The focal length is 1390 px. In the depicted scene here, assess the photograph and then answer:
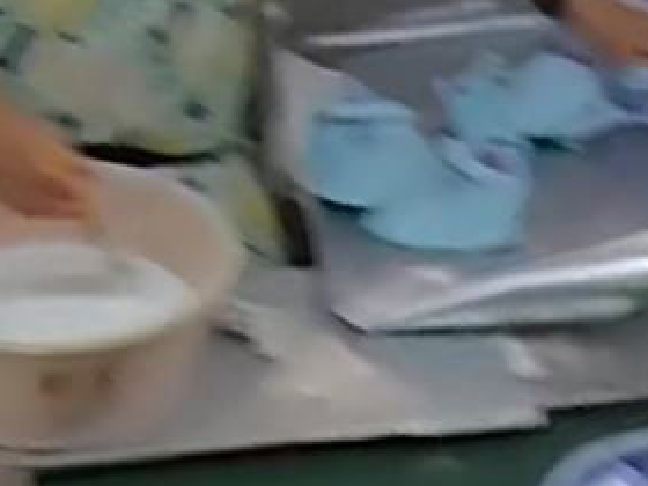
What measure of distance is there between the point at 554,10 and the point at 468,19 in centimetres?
9.7

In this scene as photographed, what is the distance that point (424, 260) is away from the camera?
1371mm

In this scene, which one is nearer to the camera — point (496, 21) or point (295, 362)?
point (295, 362)

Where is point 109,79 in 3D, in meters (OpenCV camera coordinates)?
(-0.203, -0.154, 1.315)

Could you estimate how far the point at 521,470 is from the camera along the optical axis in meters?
1.171

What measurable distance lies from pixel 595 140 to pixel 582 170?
0.352ft

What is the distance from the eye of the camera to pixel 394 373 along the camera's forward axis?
1229 mm

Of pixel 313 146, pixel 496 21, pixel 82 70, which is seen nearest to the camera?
pixel 82 70

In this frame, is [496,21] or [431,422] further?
[496,21]

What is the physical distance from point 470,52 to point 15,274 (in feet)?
2.273

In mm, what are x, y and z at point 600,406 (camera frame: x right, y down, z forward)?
(239, 143, 1221)

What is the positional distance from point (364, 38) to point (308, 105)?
0.225m

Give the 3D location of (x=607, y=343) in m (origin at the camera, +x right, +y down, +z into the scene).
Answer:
(0.257, 0.093, 1.284)

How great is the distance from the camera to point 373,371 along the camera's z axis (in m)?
1.224

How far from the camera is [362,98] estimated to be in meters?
1.486

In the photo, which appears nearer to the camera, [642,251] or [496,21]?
[642,251]

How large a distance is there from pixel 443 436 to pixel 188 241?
281mm

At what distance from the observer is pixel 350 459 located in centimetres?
118.2

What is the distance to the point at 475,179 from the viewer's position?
1.472 meters

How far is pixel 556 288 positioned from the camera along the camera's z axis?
1284 mm

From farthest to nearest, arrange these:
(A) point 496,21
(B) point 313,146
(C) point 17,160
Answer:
(A) point 496,21, (B) point 313,146, (C) point 17,160

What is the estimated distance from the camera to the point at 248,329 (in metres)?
1.219

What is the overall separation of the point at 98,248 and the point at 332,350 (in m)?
0.225
